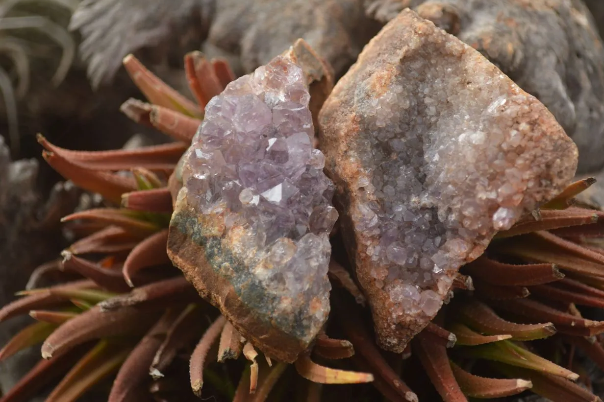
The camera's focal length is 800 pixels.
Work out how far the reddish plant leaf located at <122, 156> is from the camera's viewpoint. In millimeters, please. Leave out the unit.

172

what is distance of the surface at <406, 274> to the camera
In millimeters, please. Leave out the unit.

141

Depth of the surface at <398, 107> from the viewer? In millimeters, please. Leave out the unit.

145

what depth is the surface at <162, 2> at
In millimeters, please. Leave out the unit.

233

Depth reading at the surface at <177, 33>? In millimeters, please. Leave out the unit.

234

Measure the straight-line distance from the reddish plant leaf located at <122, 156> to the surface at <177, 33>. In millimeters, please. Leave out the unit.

73

